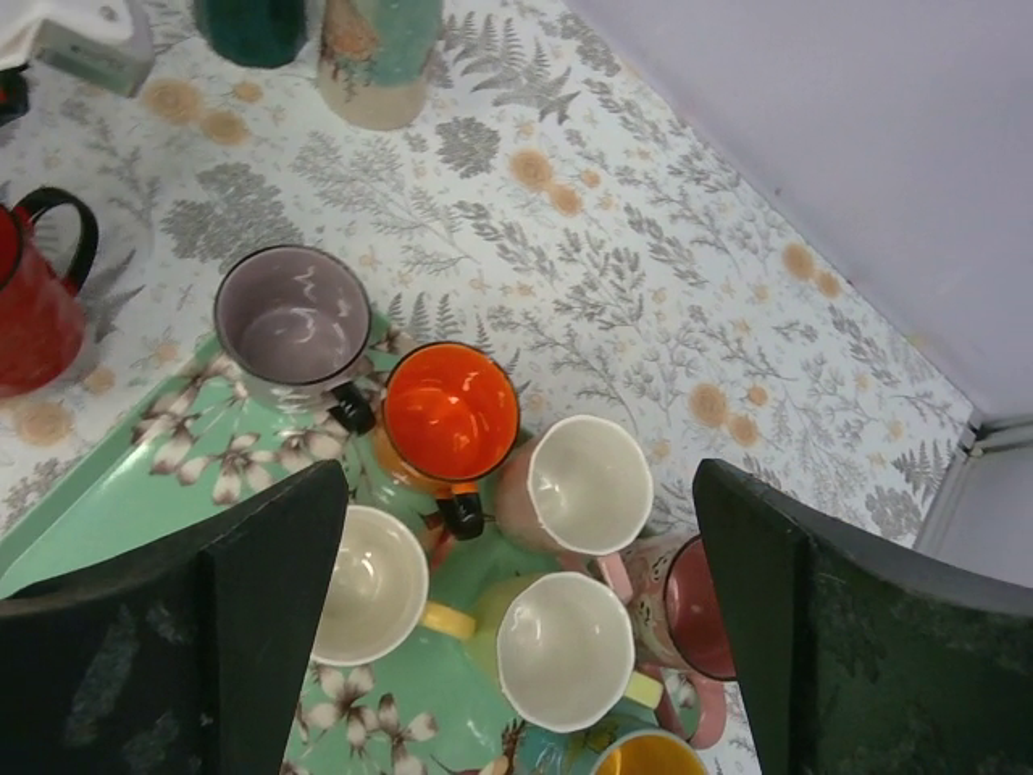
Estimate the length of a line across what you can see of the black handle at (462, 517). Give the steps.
Real span ≈ 2.8 cm
Edge pixels: (456, 494), (468, 538)
Apparent span = sqrt((468 - 456)^2 + (538 - 494)^2) = 46 px
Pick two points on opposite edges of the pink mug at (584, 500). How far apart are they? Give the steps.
Real span ≈ 8.6 cm
Edge pixels: (555, 553), (623, 430)
Apparent span = sqrt((623 - 555)^2 + (553 - 430)^2) = 141 px
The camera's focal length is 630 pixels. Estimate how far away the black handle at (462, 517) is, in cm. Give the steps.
Distance = focal length * real span / apparent span = 630 * 2.8 / 46 = 38.3 cm
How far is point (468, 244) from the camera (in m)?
0.524
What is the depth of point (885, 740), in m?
0.072
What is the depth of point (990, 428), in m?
0.688
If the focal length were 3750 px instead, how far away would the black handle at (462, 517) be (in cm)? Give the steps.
Distance = focal length * real span / apparent span = 3750 * 2.8 / 46 = 228.3 cm
